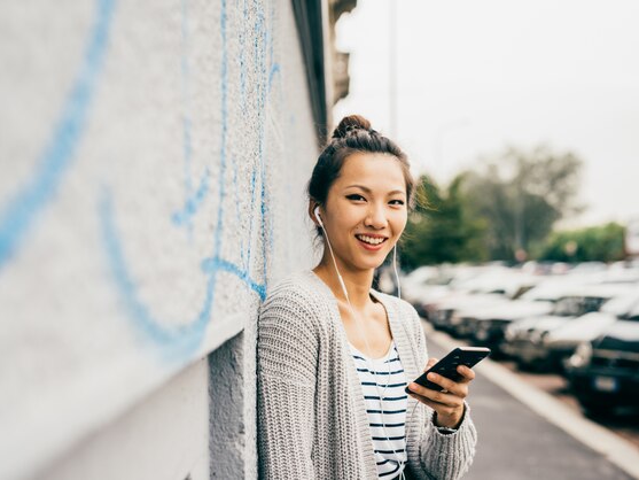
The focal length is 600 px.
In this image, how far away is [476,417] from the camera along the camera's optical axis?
24.3 ft

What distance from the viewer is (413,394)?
69.2 inches

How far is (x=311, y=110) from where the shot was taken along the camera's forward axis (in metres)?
6.09

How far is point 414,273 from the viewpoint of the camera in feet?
92.4

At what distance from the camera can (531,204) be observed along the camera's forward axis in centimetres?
5283

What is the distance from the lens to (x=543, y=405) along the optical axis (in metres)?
8.00

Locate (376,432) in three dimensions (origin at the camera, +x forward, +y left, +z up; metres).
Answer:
(1.83, -0.17, -0.58)

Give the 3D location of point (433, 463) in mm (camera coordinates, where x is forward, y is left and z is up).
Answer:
(1915, -360, -707)

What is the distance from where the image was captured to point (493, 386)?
9.24 meters

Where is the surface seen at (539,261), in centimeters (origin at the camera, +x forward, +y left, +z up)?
(5511, -2008, -193)

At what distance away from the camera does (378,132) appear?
2162 millimetres

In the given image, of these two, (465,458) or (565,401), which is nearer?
(465,458)

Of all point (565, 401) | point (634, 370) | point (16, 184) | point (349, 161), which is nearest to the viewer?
point (16, 184)

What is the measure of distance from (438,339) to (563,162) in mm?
42005

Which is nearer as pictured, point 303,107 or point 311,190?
point 311,190

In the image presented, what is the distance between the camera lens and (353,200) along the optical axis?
1.97 m

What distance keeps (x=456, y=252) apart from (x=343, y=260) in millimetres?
23089

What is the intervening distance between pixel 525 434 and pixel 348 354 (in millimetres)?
5751

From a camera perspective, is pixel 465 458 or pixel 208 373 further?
pixel 465 458

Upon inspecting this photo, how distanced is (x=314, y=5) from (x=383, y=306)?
2.72 metres

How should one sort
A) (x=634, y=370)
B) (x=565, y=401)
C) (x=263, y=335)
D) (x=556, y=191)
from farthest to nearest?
(x=556, y=191) → (x=565, y=401) → (x=634, y=370) → (x=263, y=335)

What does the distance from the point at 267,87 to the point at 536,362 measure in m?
8.99

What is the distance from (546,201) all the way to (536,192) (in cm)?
120
